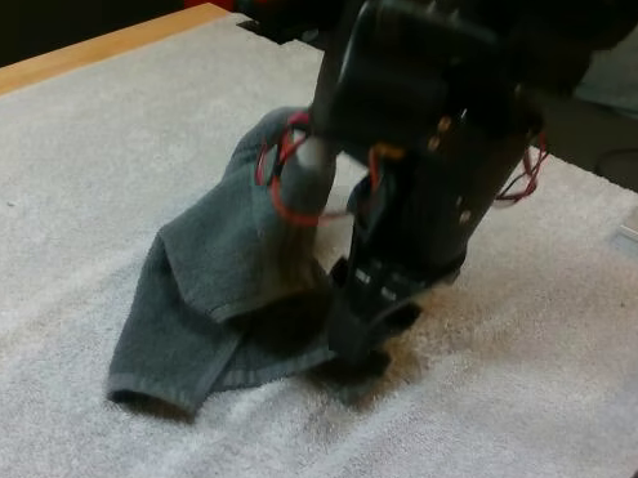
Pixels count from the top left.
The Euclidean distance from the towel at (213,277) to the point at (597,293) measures 27.4cm.
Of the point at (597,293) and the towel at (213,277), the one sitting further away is the point at (597,293).
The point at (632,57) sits 108.9cm from the camera.
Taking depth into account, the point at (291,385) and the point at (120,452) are 10.0cm apart.
